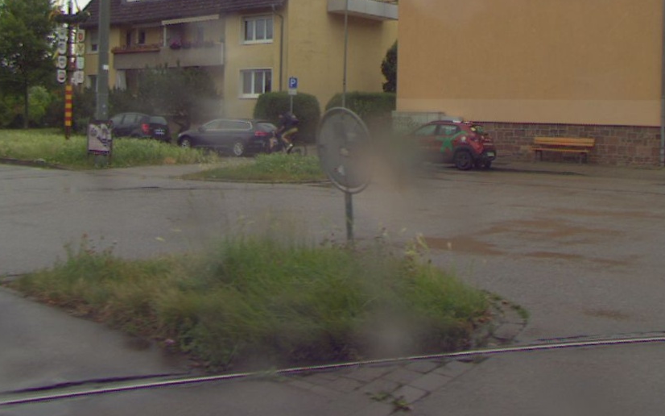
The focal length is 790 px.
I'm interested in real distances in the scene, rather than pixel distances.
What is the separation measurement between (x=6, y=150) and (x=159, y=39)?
79.3ft

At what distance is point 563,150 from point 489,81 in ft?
11.6

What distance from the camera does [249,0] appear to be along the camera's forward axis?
131ft

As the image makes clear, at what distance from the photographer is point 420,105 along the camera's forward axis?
99.5 feet

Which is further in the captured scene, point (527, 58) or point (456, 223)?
point (527, 58)

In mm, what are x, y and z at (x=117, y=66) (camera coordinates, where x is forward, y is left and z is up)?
(48039, 13469, 8391)

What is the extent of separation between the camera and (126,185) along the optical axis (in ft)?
47.9

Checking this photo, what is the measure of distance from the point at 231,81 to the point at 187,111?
12.2 ft

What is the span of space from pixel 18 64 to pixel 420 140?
101 feet

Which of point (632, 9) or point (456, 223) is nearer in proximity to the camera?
point (456, 223)

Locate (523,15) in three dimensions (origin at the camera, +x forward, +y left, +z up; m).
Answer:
(28.32, -6.78, 6.58)

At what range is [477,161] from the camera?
26455 millimetres

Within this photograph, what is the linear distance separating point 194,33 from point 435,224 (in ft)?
116

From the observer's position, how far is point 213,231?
6065 mm

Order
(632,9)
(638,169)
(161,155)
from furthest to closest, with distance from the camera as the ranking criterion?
(632,9) → (638,169) → (161,155)

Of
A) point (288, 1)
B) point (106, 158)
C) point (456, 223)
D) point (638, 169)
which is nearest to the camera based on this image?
point (456, 223)

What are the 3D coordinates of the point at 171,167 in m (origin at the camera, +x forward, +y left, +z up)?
(19.18, 3.95, 0.95)

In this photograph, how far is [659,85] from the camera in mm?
26062

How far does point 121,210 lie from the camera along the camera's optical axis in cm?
1108

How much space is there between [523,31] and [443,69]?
338 cm

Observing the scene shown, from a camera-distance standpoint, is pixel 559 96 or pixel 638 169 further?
pixel 559 96

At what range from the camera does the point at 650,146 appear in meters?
26.5

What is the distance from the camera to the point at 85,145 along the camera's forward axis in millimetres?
20944
